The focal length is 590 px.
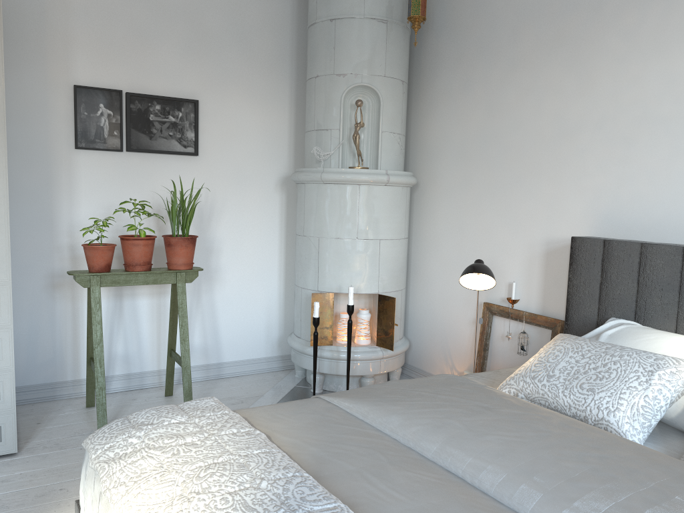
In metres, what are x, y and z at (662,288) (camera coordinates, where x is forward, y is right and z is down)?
(2.27, 1.23, 0.08)

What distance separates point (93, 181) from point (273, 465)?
258 cm

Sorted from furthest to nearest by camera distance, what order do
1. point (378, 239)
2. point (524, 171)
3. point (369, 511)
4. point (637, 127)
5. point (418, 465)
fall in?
point (378, 239) > point (524, 171) > point (637, 127) > point (418, 465) > point (369, 511)

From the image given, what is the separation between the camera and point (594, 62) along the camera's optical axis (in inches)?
106

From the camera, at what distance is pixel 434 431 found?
5.05 ft

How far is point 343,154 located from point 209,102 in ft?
2.97

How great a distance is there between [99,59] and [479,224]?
7.58ft

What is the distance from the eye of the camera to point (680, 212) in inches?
93.2

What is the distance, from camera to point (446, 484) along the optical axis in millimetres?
1344

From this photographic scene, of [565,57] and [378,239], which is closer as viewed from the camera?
[565,57]

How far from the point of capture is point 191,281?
3179 millimetres

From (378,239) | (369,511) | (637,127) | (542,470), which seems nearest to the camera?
(369,511)

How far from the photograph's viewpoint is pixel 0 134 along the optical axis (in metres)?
2.45

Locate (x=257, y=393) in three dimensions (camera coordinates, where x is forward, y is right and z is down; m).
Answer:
(3.56, -0.51, 0.75)

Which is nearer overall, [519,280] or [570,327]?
[570,327]

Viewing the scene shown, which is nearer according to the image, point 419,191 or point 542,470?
point 542,470

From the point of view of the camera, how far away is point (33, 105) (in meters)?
3.15

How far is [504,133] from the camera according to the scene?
3.16 m

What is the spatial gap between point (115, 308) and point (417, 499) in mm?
2694

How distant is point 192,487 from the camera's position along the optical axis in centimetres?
119

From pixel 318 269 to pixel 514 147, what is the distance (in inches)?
50.3

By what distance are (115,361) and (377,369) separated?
156 centimetres

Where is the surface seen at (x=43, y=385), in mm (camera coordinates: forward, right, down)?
(3324, -1674, 664)
